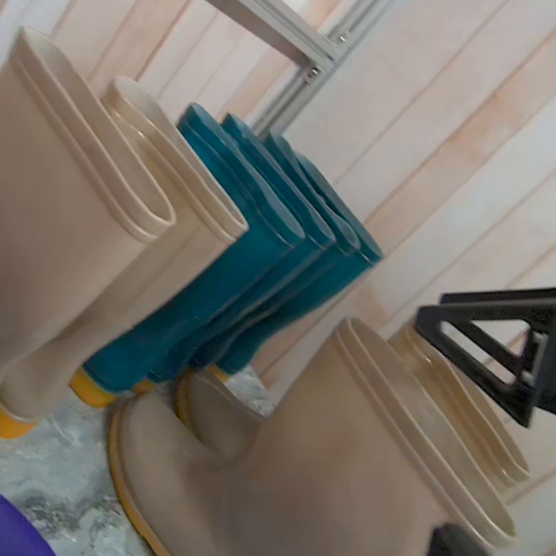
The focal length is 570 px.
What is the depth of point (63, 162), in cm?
33.7
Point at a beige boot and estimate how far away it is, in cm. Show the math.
Location: (284, 532)
Endpoints: (154, 551), (441, 413)
Size in the image = √((441 − 154)² + (551 − 413)²) = 318 px
Actual size ≈ 25.9 cm
Distance = focal length × actual size ÷ size in the image = 570 × 25.9 ÷ 318 = 46.4 cm
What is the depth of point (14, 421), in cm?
45.8
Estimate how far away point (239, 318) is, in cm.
57.9
